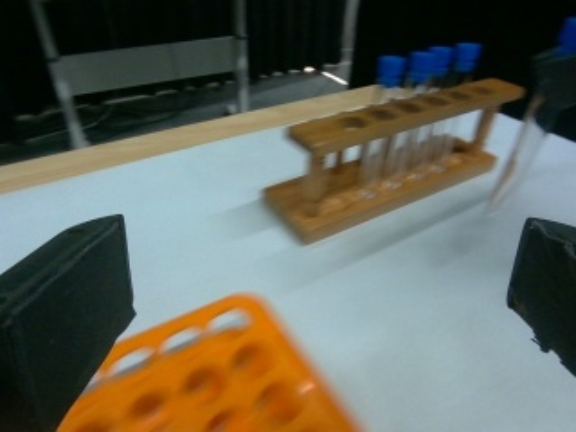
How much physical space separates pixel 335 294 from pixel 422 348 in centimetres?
6.3

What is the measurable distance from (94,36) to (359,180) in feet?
5.890

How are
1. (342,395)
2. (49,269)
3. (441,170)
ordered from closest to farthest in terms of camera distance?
(49,269) < (342,395) < (441,170)

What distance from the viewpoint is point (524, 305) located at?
0.085 m

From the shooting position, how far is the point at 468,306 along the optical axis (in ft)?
0.858

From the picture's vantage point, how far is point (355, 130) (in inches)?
10.76

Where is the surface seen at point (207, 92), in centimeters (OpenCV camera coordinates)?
(-45.8, -70.6, 222.1)

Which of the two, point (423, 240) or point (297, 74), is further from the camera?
point (297, 74)

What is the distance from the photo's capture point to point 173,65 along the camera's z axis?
166.4 cm

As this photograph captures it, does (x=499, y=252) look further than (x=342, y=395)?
Yes

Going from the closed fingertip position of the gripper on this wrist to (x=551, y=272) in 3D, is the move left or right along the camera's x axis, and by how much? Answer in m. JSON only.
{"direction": "right", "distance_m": 0.043}

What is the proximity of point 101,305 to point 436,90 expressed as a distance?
1.131ft

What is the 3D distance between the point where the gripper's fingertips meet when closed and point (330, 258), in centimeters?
18.4

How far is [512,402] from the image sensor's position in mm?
210

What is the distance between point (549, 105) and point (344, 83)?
2.400 metres

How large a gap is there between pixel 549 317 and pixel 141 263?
0.257 metres

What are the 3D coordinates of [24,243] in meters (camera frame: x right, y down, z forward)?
(-0.201, 0.021, 0.291)

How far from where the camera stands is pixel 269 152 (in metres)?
0.422

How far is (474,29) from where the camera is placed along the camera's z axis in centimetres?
107.0

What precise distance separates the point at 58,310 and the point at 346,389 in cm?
18.1

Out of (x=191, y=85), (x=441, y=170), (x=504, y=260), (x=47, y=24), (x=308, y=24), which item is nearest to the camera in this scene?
(x=504, y=260)

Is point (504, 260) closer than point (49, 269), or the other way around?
point (49, 269)

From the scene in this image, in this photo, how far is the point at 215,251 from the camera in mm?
294

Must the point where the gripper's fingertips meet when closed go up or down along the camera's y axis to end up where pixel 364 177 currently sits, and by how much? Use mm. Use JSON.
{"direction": "up", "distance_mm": 39}

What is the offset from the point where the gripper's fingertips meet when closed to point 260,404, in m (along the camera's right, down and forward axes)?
(-0.020, 0.069, 0.043)

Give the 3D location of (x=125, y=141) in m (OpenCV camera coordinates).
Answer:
(-0.199, -0.091, 0.472)

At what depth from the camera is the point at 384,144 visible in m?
0.312
